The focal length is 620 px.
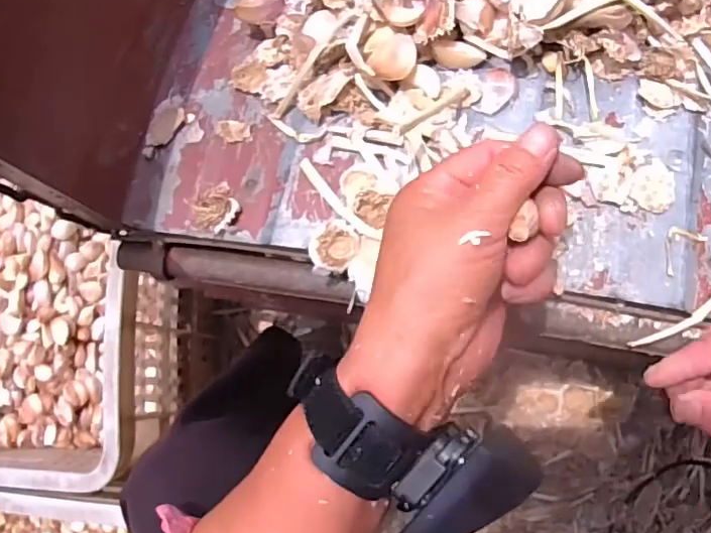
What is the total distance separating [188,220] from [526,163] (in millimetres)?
207

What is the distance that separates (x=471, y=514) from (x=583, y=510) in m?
0.369

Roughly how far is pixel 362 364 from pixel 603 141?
0.202 metres

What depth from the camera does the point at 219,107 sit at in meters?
0.370

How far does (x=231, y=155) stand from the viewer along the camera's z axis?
14.35 inches

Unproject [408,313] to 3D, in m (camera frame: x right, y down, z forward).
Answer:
(0.019, 0.017, 0.223)

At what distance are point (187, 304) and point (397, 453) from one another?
0.494m

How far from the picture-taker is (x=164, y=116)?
367mm

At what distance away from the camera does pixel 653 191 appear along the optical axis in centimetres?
31.5

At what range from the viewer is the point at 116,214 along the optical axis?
357 millimetres

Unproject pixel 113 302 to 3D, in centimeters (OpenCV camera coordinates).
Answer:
(-20.6, 2.1, 49.4)

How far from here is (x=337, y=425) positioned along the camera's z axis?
22.7 centimetres

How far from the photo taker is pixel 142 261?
0.378 metres

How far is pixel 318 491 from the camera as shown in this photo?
22.7 cm

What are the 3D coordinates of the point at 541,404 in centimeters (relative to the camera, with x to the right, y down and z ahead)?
(16.8, 12.6, 53.7)

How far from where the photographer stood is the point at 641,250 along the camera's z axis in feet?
1.021
